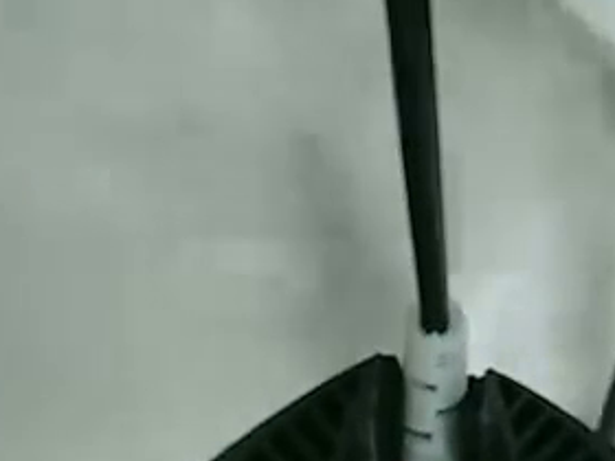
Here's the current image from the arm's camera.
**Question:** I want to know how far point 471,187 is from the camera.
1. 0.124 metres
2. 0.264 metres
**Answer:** 1.

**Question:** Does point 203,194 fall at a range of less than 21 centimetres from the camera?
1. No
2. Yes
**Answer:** 2.

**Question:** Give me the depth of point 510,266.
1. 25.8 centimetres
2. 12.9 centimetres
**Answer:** 2.

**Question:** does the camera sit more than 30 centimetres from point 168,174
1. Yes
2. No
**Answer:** 2.

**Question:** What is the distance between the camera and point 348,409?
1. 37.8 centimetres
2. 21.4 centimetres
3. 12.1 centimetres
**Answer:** 3.

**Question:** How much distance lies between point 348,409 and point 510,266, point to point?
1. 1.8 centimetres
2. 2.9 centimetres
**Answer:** 2.

